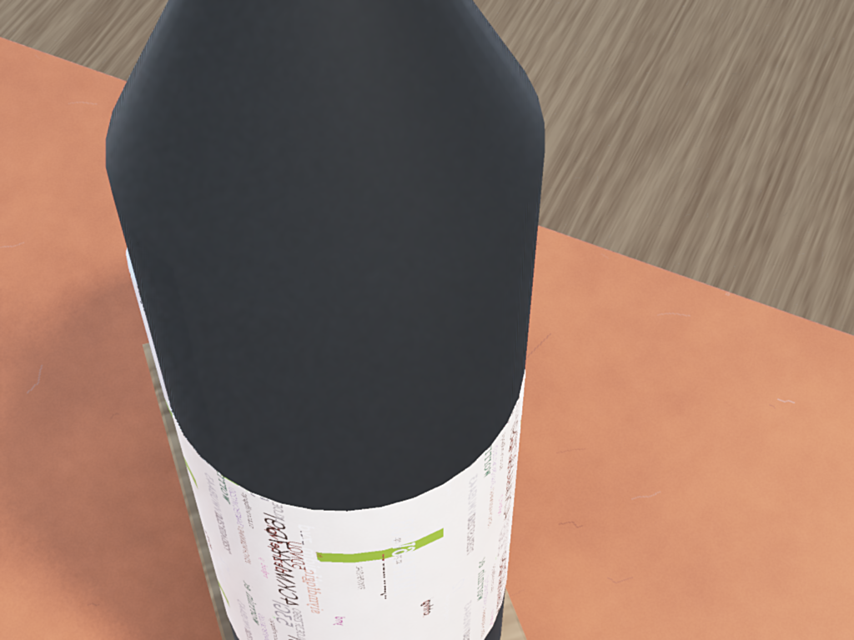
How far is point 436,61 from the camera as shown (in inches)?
9.96

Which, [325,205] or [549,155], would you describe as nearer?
[325,205]

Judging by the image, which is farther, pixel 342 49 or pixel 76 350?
pixel 76 350

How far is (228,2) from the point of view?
0.242 m

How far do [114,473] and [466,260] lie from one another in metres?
0.350

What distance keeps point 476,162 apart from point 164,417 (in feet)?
0.940

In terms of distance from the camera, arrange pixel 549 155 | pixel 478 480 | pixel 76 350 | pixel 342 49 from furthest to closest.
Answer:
1. pixel 549 155
2. pixel 76 350
3. pixel 478 480
4. pixel 342 49

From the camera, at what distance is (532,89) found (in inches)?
11.46

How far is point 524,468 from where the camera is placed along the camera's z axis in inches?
22.97

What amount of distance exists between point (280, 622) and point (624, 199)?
5.064 ft

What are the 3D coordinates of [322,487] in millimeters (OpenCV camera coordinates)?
(-23, 37, 316)

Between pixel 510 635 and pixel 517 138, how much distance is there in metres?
0.242

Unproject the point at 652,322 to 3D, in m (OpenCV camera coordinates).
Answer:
(0.098, 0.001, 0.626)

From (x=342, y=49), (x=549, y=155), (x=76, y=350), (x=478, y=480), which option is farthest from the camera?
(x=549, y=155)

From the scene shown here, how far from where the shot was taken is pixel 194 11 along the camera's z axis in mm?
249

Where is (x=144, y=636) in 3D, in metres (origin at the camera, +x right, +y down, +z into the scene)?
(-0.106, 0.119, 0.541)

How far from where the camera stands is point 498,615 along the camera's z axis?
43.8 centimetres

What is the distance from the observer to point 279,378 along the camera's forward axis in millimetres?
283

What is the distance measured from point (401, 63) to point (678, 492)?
36.4cm

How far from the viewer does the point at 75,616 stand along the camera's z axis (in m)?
0.546

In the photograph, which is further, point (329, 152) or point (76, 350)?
point (76, 350)

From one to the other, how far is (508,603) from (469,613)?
8.1cm

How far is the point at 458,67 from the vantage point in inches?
10.15
